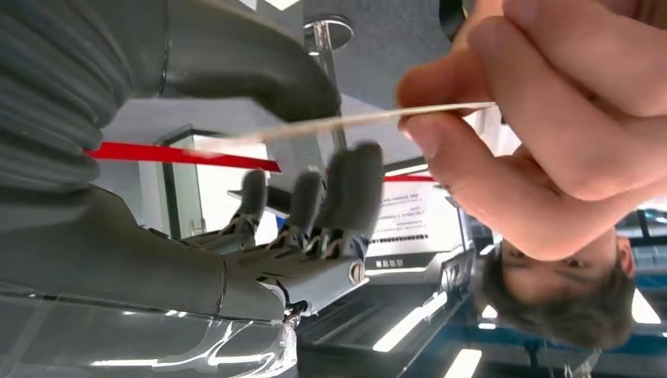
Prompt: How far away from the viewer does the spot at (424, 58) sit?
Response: 230.2 cm

